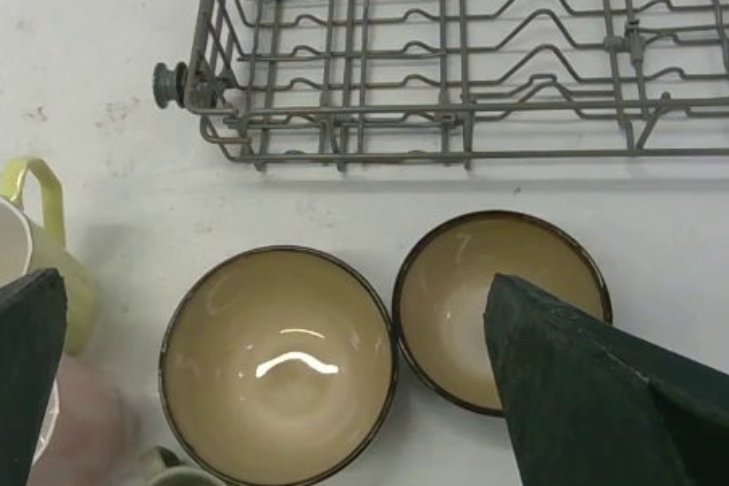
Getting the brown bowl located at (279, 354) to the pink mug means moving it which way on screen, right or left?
Left.
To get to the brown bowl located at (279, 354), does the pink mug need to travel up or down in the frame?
Up.
